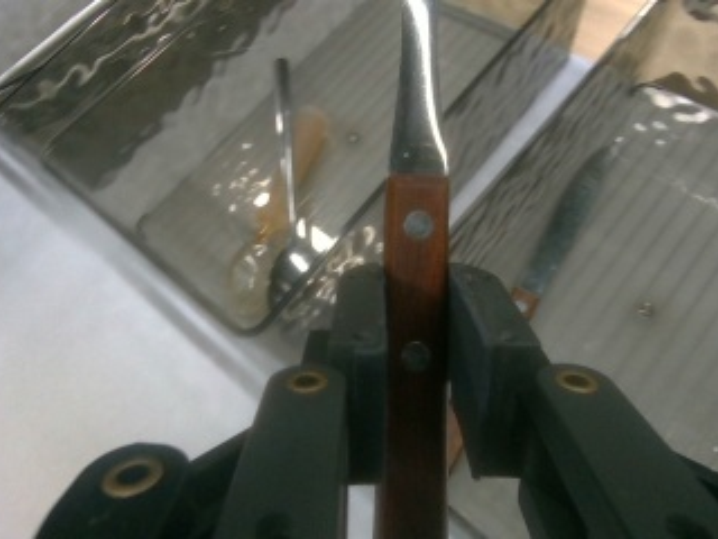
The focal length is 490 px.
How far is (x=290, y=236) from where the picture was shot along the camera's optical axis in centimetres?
27.1

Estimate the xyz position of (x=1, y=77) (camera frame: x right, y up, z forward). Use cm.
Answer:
(-27.4, 14.7, 37.7)

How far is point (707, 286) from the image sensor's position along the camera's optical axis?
0.232 m

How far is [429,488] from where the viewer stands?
0.088 m

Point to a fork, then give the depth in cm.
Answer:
(416, 281), 8.8 cm

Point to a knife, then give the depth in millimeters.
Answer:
(559, 236), 254 millimeters

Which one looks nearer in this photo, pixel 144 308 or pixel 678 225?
pixel 678 225

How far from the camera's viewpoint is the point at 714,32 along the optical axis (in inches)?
9.34

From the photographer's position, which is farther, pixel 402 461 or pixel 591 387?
pixel 402 461

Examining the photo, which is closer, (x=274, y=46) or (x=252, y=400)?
(x=252, y=400)

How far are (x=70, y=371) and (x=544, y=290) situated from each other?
25.8 cm

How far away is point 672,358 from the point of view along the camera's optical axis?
0.221 m

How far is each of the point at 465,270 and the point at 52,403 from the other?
0.264 meters

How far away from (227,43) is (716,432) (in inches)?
12.40

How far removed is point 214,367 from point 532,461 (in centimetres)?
21.6

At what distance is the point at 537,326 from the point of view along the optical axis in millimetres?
237

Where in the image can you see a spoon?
(290, 275)

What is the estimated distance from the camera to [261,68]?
0.312 metres

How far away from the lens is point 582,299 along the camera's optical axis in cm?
23.9

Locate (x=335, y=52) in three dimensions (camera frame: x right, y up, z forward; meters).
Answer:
(-0.016, 0.148, 0.332)
